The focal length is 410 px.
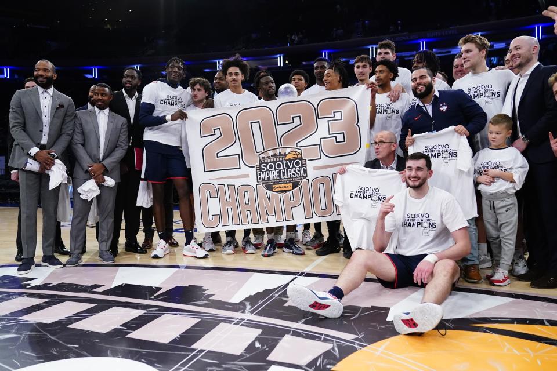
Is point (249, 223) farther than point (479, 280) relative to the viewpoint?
Yes

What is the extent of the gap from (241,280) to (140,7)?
2042cm

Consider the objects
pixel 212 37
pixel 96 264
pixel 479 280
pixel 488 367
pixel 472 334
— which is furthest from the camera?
pixel 212 37

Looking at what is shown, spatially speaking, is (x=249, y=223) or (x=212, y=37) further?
(x=212, y=37)

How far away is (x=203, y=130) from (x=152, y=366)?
110 inches

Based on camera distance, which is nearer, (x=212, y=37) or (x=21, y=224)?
(x=21, y=224)

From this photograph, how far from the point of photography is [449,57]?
48.9 ft

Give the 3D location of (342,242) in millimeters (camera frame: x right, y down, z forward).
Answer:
(725, 652, 4719)

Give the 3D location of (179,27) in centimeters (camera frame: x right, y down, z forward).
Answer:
(-469, -749, 1961)

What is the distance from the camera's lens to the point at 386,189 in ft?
11.7

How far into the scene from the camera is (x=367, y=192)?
365 cm

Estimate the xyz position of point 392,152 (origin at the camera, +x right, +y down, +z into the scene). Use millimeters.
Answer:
(1010, -290, 3666)

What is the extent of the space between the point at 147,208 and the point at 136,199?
20 centimetres

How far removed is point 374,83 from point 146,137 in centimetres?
236

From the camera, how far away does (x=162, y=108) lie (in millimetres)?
4266

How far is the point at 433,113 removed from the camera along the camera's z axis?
349 centimetres

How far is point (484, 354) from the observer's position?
6.41ft

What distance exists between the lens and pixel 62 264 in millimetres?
3871

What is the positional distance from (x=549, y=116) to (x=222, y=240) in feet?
12.0

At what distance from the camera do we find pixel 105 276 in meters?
3.52

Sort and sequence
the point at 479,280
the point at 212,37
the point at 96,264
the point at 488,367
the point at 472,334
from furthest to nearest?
1. the point at 212,37
2. the point at 96,264
3. the point at 479,280
4. the point at 472,334
5. the point at 488,367

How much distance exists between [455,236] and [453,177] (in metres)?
0.80

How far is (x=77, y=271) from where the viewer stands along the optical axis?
370 centimetres
